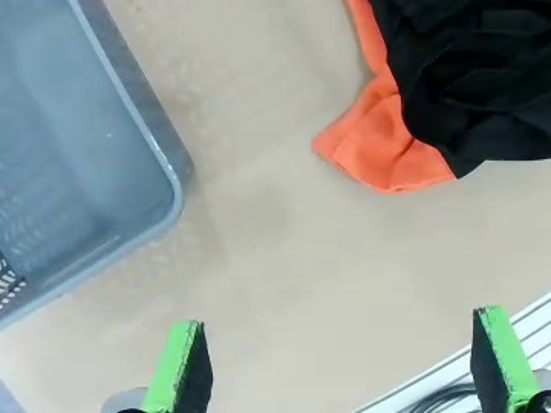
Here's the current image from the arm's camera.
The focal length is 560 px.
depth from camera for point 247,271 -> 48.1 centimeters, roughly.
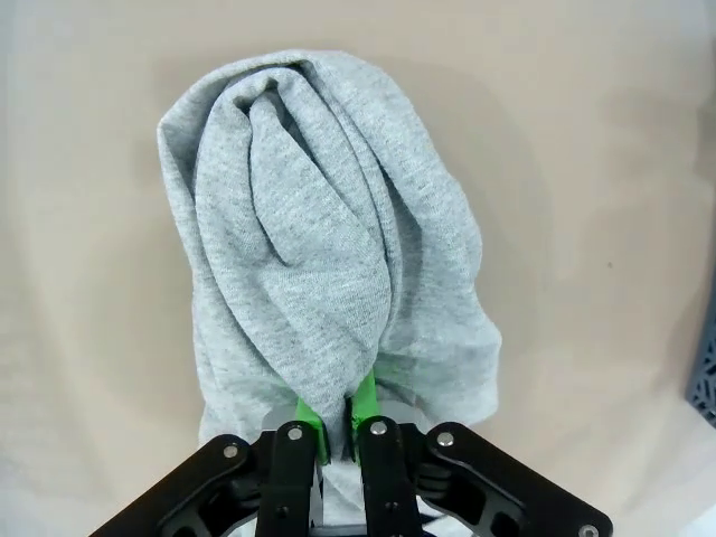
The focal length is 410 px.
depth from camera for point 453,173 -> 16.3 centimeters, roughly.
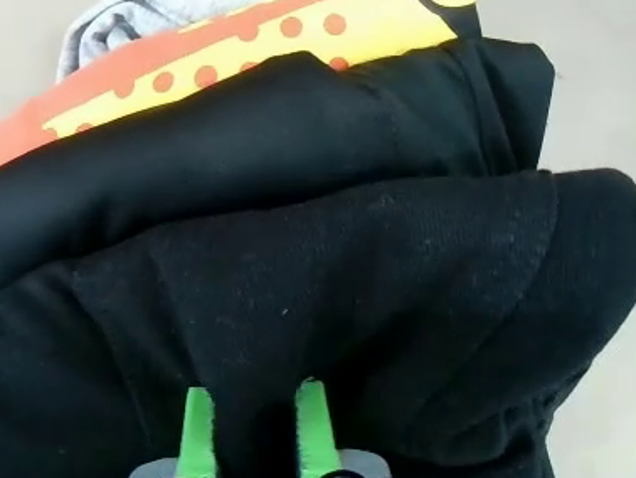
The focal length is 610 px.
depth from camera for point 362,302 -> 12.9 centimeters, roughly.
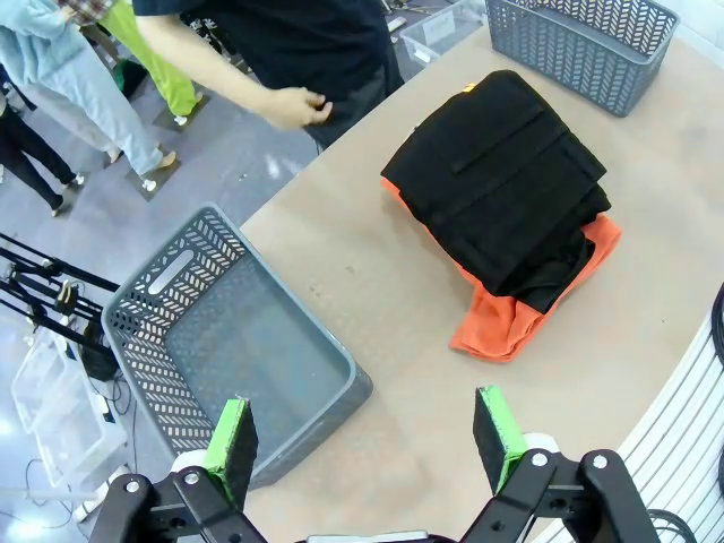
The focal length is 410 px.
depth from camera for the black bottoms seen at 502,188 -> 39.3 centimeters, roughly.
